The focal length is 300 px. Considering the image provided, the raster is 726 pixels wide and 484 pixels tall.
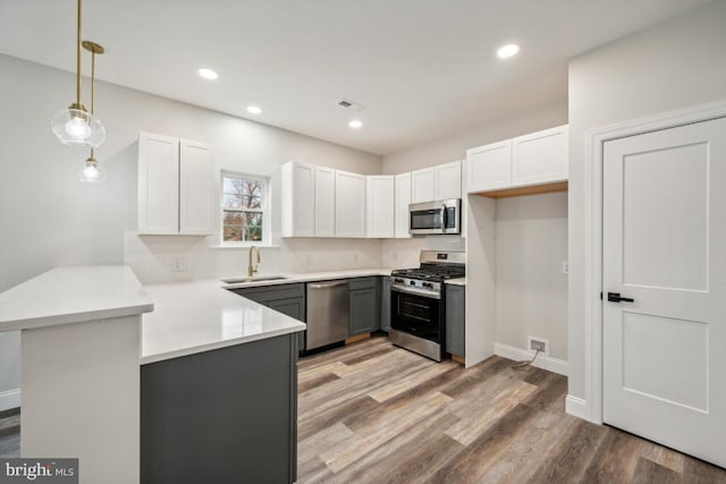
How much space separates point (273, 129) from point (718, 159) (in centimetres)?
404

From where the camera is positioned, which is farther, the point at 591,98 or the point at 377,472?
the point at 591,98

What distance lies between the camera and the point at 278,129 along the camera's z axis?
13.0ft

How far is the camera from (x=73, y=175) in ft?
8.83

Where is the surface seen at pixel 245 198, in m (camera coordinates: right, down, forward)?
(-1.48, -0.54, 3.80)

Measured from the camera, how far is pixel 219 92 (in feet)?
9.83

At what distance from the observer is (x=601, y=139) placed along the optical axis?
2.22 meters

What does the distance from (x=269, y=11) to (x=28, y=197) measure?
253cm

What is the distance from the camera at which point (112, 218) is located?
285 cm

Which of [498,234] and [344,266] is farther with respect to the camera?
[344,266]

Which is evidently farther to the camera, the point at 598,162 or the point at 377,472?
the point at 598,162

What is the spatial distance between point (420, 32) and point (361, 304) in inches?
119

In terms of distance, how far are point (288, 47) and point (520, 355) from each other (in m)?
3.79

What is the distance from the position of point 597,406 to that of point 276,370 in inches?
94.3

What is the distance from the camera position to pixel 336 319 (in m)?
3.76

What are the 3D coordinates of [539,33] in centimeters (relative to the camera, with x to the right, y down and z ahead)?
(124, -147, 212)

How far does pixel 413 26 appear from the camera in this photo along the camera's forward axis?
208 centimetres

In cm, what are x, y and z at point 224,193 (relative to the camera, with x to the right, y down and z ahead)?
(-167, -59, 362)

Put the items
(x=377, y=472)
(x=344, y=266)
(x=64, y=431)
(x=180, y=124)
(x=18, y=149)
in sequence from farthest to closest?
(x=344, y=266) → (x=180, y=124) → (x=18, y=149) → (x=377, y=472) → (x=64, y=431)

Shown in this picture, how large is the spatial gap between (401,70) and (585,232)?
2005mm

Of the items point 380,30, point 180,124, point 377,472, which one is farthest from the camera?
point 180,124

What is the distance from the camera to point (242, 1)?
187 centimetres

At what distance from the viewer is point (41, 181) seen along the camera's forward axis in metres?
2.57
